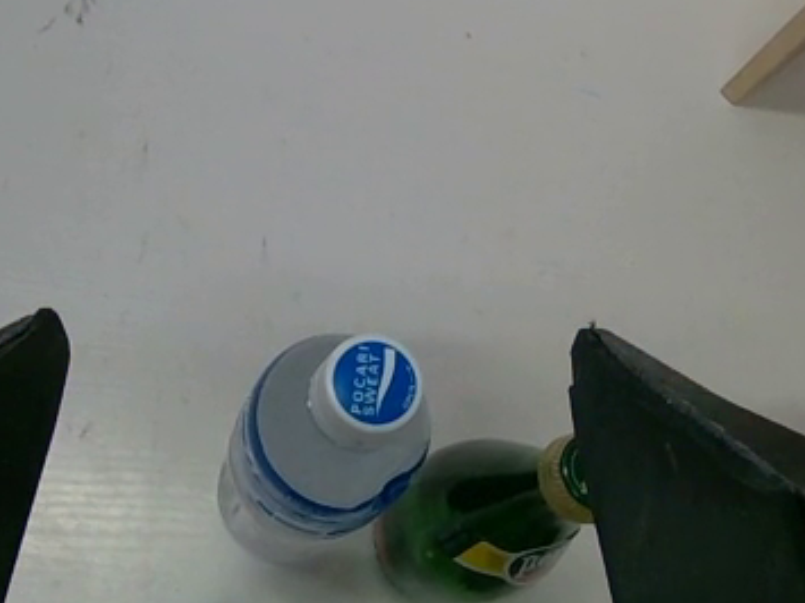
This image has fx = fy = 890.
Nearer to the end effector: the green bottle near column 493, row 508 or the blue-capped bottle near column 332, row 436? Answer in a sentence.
That would be the blue-capped bottle.
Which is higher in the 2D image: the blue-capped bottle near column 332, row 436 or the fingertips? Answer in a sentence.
In the 2D image, the fingertips appear higher than the blue-capped bottle near column 332, row 436.
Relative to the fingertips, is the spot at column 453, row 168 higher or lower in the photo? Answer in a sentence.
The spot at column 453, row 168 is higher in the photo.
